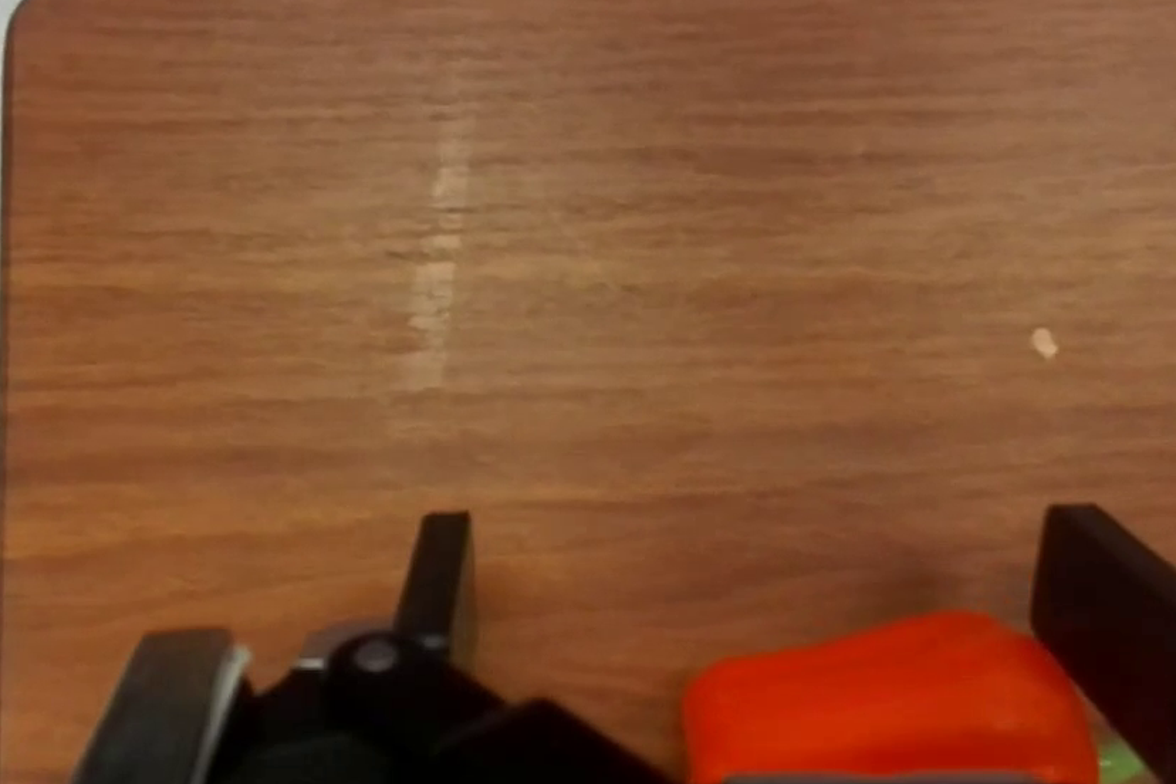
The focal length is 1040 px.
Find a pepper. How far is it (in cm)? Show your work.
Pixel: (894, 708)
Edge pixels: (682, 700), (1084, 699)
Size in the image = sqrt((1084 - 682)^2 + (700 - 699)^2) = 402 px
Actual size: about 5.9 cm
Distance from the camera = focal length * actual size / size in the image = 1040 * 5.9 / 402 = 15.3 cm
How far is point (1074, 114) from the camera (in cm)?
19.1
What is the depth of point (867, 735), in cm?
14.9
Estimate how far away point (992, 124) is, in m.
0.191
